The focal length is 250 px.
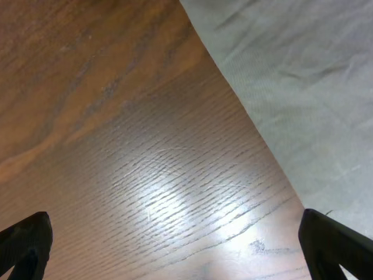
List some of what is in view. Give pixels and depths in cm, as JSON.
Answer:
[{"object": "cloth", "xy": [331, 93], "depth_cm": 20.7}]

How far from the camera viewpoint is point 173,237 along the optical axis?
25.2cm

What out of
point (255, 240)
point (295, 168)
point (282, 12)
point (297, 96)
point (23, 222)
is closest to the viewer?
point (23, 222)

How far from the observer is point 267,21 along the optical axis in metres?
0.189

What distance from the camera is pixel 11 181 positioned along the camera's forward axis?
228 mm

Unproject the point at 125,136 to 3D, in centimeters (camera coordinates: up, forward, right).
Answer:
(0.3, 21.6, -5.3)

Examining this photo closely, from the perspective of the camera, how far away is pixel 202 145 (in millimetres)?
220

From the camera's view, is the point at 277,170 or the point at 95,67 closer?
the point at 95,67

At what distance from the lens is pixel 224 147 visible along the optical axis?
22.1 cm

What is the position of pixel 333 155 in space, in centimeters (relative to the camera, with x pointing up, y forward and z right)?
(-1.3, 22.5, 12.7)

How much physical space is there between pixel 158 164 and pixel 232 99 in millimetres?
85

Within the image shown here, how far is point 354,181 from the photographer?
0.768 feet

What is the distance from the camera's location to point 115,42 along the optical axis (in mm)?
191

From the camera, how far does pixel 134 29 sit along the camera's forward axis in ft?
0.618

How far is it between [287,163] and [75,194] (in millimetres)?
197

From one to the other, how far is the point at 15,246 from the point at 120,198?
0.164 meters

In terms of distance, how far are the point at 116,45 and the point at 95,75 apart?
0.030 m

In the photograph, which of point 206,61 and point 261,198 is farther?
point 261,198
